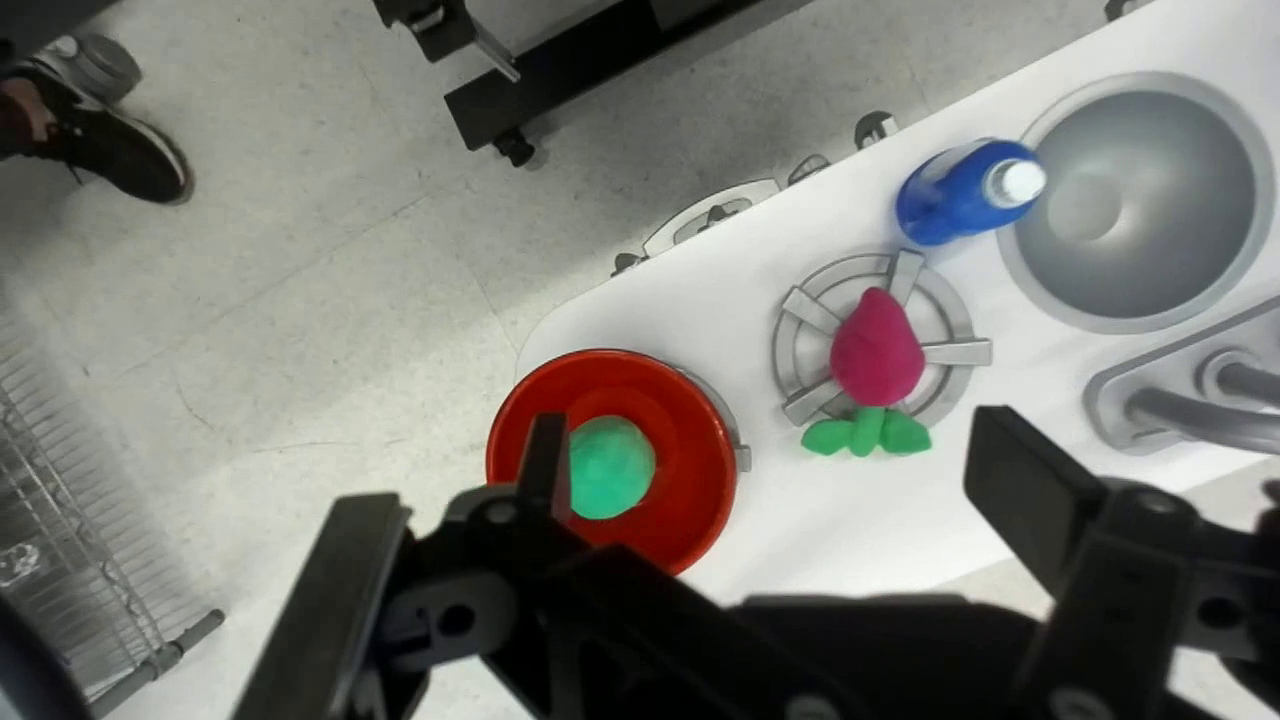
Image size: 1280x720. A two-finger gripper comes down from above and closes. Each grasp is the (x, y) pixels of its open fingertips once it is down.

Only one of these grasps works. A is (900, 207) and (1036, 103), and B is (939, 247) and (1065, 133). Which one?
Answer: B

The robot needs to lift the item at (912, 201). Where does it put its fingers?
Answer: [[948, 127], [1031, 257]]

